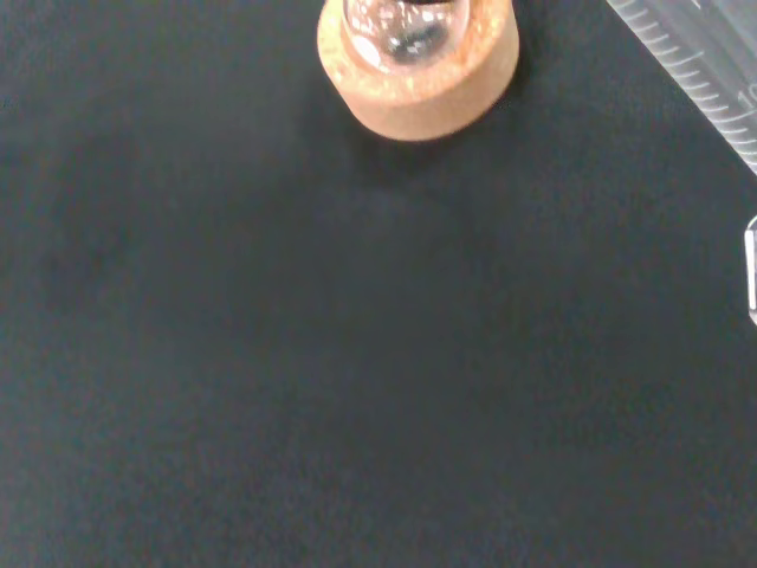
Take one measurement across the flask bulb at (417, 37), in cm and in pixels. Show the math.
Actual span: about 4.4 cm
Endpoints: (350, 37), (463, 37)
Span in the image = 463 - 350 = 113 px
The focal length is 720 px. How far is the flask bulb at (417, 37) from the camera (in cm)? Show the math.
Depth = focal length * actual span / span in the image = 720 * 4.4 / 113 = 28.0 cm
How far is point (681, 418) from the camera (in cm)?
23.9
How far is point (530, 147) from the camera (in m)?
0.286
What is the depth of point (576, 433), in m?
0.247
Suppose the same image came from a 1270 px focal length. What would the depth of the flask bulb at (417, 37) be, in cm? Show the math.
Depth = focal length * actual span / span in the image = 1270 * 4.4 / 113 = 49.5 cm
